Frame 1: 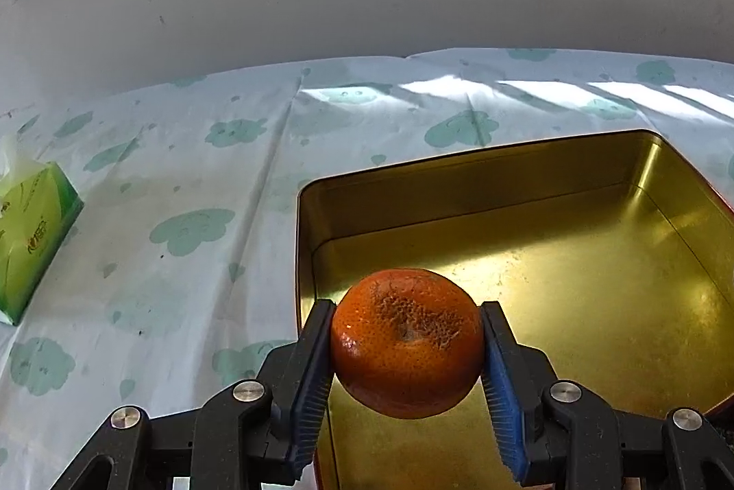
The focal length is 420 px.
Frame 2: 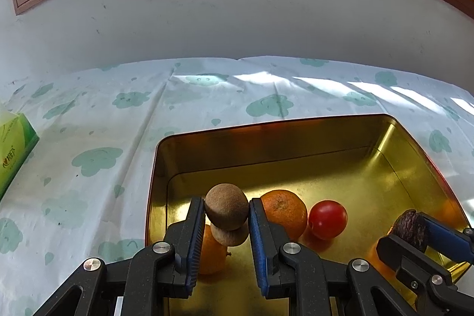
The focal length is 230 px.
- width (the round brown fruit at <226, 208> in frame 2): 2.2 cm
